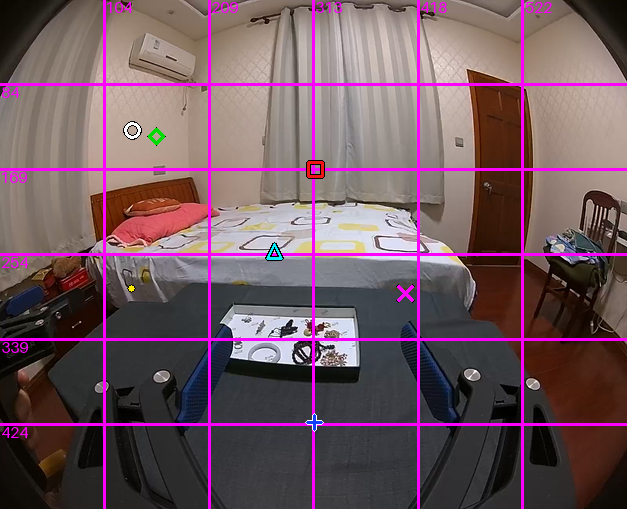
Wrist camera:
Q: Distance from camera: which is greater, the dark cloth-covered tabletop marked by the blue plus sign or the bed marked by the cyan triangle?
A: the bed
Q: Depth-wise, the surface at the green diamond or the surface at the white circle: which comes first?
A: the surface at the white circle
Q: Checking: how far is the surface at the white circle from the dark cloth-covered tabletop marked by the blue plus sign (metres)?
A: 2.31 meters
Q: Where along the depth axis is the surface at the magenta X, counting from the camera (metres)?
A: 0.72 meters
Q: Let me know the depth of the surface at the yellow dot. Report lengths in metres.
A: 0.98 meters
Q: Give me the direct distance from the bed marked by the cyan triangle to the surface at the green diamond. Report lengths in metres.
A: 1.91 meters
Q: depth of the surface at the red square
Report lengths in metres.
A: 1.99 meters
